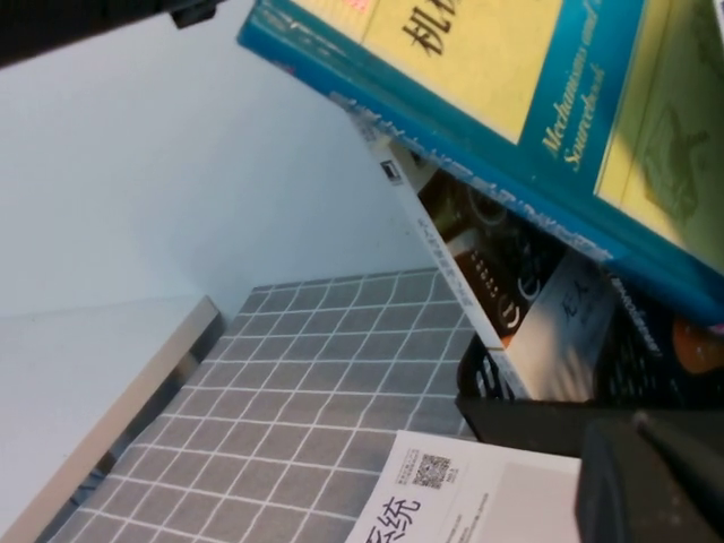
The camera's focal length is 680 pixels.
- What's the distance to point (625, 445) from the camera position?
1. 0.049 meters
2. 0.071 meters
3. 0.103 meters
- 3
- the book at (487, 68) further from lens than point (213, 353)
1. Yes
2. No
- 2
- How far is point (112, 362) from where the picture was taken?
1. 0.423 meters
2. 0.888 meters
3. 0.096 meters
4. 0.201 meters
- 2
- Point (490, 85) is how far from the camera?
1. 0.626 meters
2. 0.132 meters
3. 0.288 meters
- 3
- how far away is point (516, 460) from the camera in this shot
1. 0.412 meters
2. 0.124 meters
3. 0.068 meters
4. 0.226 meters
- 1
